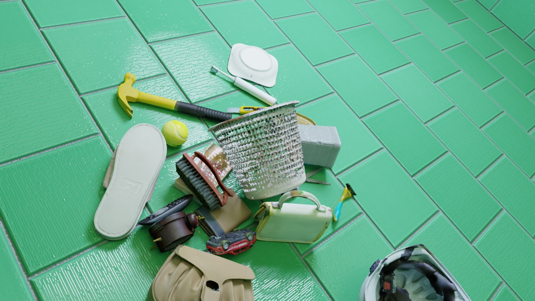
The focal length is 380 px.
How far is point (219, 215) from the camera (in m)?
0.87
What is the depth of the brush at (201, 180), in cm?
86.6
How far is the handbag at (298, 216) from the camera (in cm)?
86.8
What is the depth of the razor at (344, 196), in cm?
102.3
